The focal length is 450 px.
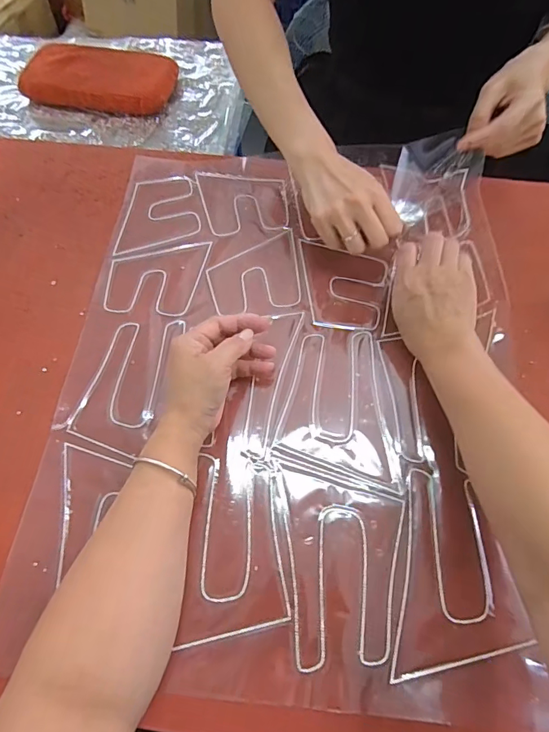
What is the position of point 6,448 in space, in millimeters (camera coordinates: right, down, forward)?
(-252, 78, 423)

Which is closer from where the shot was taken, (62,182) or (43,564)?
(43,564)

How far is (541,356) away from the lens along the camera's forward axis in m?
0.455

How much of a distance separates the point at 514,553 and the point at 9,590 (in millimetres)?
386

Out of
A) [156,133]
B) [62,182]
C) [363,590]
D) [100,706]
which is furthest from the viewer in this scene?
[156,133]

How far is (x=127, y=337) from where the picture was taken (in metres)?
0.471

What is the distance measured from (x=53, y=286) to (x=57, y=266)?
29 mm

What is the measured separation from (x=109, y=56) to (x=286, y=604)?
87.7cm

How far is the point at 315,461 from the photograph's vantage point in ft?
1.357

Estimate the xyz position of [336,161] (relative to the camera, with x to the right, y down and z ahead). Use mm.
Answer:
(64, -209, 460)

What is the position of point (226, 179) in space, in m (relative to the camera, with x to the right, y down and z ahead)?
(-0.059, -0.232, 0.561)

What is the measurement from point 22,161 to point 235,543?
0.536m

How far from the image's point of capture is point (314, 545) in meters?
0.381

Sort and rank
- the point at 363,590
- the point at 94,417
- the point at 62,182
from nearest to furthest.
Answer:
1. the point at 363,590
2. the point at 94,417
3. the point at 62,182

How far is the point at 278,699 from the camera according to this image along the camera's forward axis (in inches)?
13.15

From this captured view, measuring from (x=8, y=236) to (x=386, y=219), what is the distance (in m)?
0.429

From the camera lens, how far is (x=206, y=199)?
0.553 m

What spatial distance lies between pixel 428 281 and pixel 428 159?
0.589 ft

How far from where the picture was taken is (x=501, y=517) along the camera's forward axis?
1.019 ft

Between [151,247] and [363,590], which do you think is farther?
[151,247]

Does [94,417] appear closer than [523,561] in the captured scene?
No

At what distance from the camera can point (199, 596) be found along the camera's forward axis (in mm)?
361

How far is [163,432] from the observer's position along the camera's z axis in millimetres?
375
